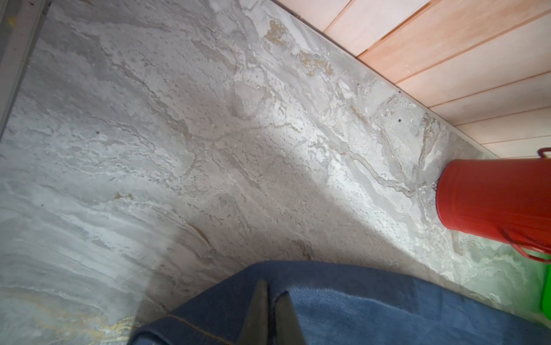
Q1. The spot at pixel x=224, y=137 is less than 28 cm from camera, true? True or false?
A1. True.

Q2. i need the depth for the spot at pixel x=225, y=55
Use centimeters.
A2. 15.5 cm.

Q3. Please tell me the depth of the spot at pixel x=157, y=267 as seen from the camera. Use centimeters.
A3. 14.7 cm.

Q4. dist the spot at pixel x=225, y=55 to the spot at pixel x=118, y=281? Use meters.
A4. 0.178 m.

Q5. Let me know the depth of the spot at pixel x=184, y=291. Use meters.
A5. 0.155 m.

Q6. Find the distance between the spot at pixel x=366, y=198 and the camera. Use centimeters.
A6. 21.2 cm.

